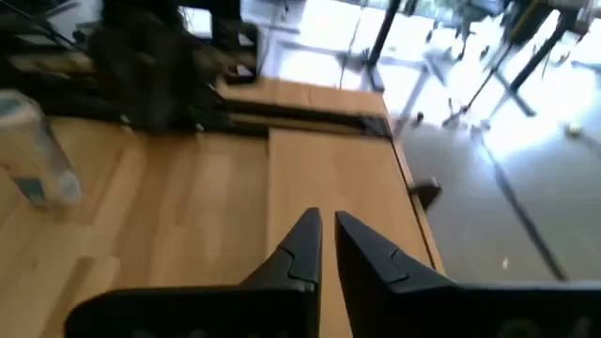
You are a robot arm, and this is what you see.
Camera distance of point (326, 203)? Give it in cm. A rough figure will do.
39
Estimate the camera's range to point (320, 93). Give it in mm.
623
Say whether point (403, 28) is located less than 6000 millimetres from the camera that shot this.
yes
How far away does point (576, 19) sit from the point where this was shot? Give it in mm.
2207
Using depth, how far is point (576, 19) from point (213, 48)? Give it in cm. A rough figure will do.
300
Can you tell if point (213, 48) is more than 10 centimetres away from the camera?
yes
